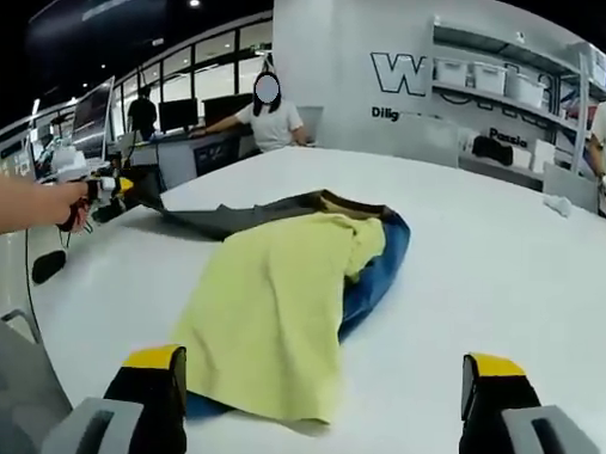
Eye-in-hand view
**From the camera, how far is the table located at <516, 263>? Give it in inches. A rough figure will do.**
12 inches.

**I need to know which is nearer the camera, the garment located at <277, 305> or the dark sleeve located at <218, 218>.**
The garment.

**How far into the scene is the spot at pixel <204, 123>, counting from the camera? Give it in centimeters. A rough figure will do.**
360 centimeters.

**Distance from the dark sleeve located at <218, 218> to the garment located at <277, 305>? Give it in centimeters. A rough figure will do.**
28 centimeters.

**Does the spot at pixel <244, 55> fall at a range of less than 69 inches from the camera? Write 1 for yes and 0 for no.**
0

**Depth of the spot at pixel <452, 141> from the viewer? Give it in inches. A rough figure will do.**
59 inches.

